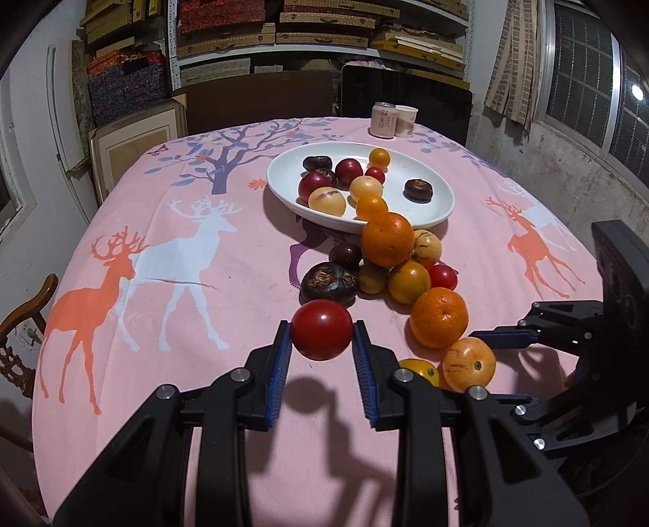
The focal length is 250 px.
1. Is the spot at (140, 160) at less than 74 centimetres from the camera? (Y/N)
Y.
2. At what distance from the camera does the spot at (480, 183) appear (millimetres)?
398 millimetres.
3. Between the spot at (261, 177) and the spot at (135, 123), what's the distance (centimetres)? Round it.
124 centimetres.
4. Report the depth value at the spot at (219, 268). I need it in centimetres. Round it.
23 centimetres.
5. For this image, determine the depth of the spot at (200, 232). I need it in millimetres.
263 millimetres.
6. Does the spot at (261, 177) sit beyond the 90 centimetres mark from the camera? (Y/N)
N.
